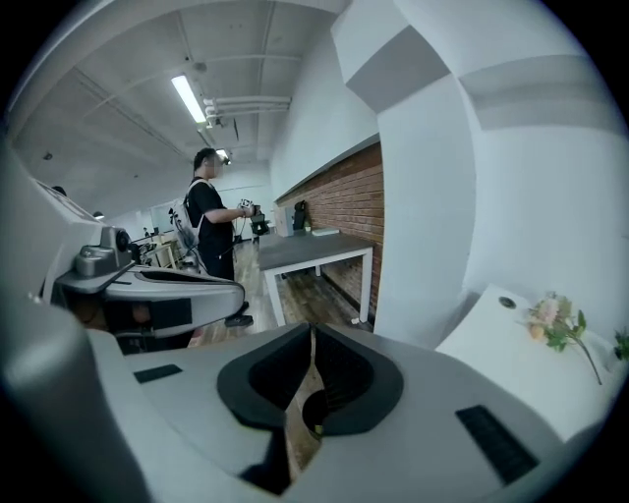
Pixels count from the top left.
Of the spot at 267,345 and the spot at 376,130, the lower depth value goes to the spot at 267,345.
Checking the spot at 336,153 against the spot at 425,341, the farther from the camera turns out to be the spot at 336,153.
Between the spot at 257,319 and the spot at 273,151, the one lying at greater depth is the spot at 273,151.
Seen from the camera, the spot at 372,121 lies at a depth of 0.634 metres.
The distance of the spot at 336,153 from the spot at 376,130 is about 0.450 metres.
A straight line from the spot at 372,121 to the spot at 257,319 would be 1.879 metres long.
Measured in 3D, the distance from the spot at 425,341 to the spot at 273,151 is 4.489 metres.
